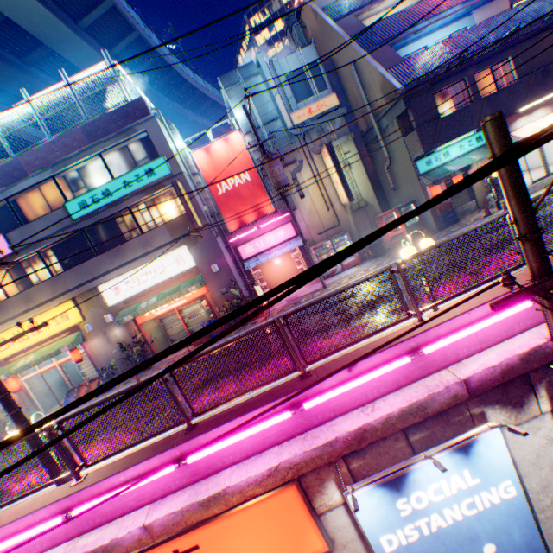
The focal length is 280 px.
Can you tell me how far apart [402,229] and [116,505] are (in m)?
16.8

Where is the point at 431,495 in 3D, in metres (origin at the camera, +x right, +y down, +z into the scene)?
(2.49, 3.52, 4.44)

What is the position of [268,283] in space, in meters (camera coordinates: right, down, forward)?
(-0.59, 0.53, 19.92)

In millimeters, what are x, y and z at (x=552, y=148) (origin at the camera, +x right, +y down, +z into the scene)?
(18409, -8556, 18438)

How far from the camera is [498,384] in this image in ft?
16.1

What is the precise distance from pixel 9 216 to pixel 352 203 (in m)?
19.4

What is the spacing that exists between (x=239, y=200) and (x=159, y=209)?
4.52 metres

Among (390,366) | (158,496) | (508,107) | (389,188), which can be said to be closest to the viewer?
(390,366)

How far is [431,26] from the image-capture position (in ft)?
49.4

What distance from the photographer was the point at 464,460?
4375mm

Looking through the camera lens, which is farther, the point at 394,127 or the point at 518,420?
the point at 394,127

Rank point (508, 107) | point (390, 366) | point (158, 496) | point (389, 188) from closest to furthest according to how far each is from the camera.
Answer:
point (390, 366)
point (158, 496)
point (508, 107)
point (389, 188)

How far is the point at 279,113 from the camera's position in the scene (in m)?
15.9

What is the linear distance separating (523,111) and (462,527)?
768 inches

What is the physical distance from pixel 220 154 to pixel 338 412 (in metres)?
15.1

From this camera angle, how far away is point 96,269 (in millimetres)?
15031

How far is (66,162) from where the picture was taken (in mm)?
14234

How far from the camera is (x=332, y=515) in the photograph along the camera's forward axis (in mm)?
5180

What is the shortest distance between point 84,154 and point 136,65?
67.2ft

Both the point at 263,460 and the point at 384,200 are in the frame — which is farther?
the point at 384,200

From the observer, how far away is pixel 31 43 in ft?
68.9

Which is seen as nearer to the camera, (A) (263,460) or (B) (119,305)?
(A) (263,460)

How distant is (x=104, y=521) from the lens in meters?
5.35
